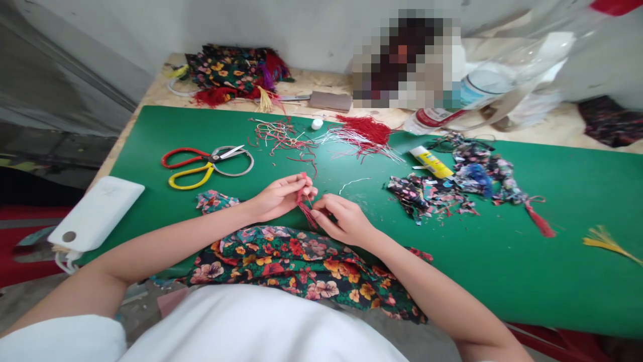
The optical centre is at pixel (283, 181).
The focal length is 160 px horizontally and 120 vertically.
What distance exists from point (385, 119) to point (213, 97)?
1.258ft

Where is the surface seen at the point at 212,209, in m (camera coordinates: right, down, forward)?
(-0.124, 0.066, 0.280)

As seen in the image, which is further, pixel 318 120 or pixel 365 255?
pixel 318 120

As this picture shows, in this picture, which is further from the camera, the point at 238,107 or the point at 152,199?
the point at 238,107

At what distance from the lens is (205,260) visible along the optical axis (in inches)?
10.38

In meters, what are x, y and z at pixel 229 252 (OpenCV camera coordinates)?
(-0.083, 0.149, 0.250)

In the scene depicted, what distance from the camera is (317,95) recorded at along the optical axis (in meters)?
0.357

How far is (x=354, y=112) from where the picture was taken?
361mm

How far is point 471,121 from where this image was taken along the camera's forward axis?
0.366 metres

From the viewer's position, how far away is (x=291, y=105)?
36.1 cm

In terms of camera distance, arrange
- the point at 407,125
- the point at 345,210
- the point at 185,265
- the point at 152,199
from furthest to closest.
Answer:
the point at 407,125 > the point at 152,199 > the point at 185,265 > the point at 345,210

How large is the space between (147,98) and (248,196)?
14.57 inches

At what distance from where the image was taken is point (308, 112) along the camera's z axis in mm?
359

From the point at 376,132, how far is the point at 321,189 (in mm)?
197

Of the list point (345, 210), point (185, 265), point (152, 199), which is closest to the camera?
point (345, 210)

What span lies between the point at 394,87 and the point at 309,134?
24.8 cm

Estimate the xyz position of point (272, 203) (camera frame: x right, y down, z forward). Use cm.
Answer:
(-1.6, 4.5, 24.2)

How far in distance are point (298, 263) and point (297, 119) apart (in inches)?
14.22

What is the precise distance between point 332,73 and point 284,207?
0.446 m

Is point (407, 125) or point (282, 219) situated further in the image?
point (407, 125)

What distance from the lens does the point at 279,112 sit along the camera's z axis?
0.353 meters

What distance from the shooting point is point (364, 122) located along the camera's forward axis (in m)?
0.340

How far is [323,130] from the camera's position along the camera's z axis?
0.343 meters
